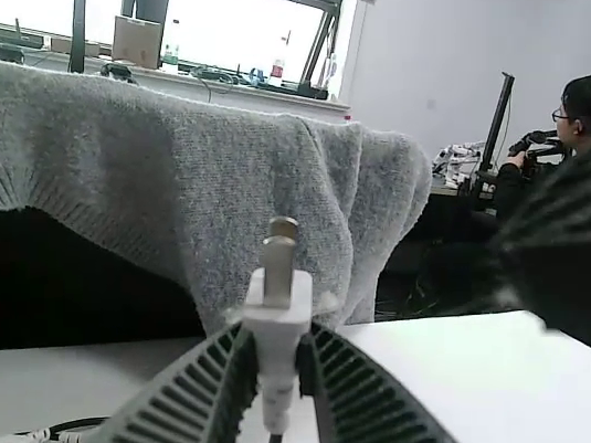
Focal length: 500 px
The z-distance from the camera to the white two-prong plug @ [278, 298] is 5 inches.
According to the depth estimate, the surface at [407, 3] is 122 inches from the camera.
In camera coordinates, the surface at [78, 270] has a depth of 18 inches.
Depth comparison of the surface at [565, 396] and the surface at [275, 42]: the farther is the surface at [275, 42].
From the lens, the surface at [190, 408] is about 4 inches away.
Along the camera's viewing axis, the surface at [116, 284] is 19 inches out.
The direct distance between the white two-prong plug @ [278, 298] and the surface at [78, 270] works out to 16 inches.
